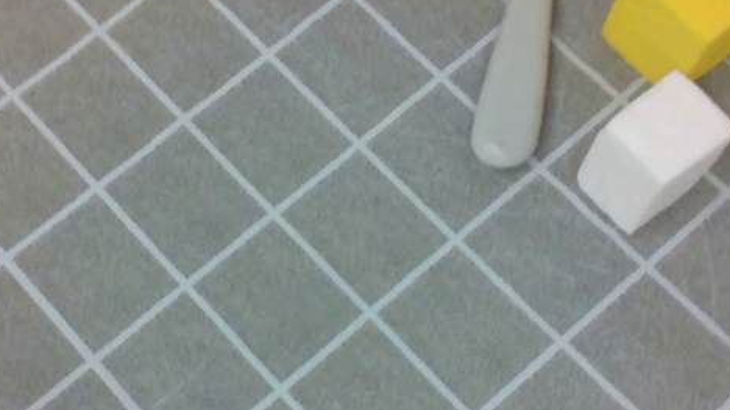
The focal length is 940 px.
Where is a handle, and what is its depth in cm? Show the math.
Location: (512, 98)
Edges: (497, 44), (547, 55)
Span in pixels = sqrt((547 - 497)**2 + (55 - 44)**2) = 51 px
Real span ~ 1.7 cm
Distance from the camera = focal length * real span / span in pixels = 940 * 1.7 / 51 = 31.3 cm
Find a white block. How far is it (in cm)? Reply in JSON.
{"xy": [662, 144], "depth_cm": 28.4}
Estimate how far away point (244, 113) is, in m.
0.331
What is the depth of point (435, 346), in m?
0.305
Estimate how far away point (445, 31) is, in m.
0.338
